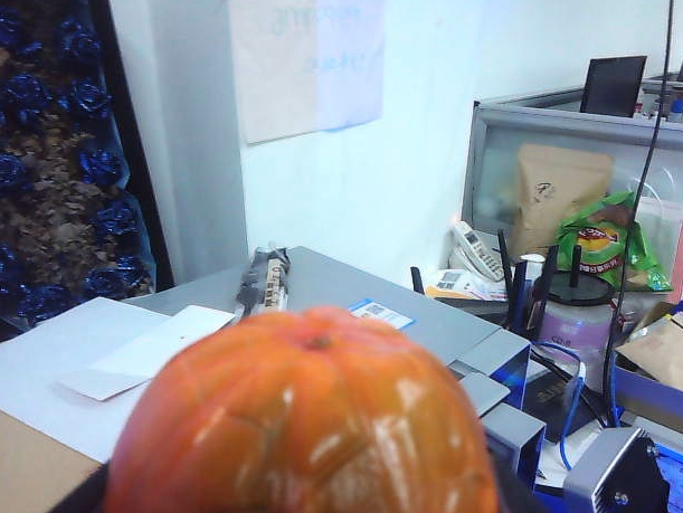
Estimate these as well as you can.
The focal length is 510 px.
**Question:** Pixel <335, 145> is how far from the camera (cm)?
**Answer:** 80.5 centimetres

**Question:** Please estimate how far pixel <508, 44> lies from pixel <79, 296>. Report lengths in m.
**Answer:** 1.141 metres

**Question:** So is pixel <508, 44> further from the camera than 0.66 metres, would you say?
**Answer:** yes

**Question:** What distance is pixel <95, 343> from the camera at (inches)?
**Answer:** 17.1 inches

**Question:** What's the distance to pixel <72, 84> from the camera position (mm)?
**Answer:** 603 millimetres

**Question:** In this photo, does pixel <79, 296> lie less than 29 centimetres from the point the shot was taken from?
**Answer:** no

